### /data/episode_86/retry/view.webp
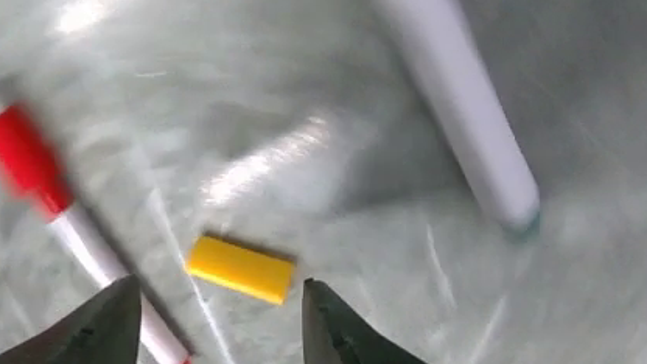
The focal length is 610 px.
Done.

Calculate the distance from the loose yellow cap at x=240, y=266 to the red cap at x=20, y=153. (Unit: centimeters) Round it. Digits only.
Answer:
7
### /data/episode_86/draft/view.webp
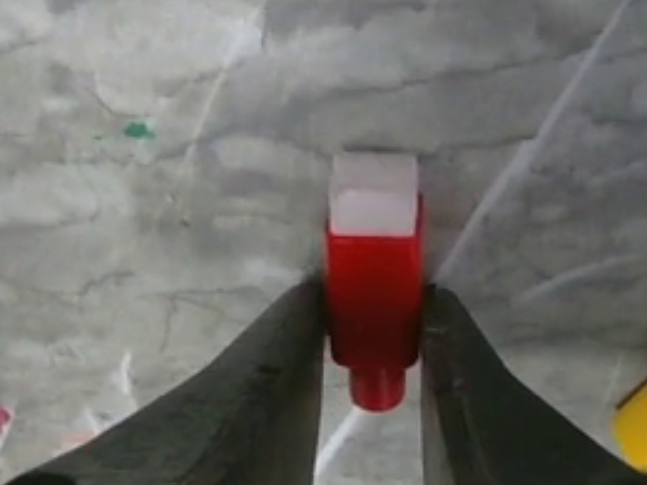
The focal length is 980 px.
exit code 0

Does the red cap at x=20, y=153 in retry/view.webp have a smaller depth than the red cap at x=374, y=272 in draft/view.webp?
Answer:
no
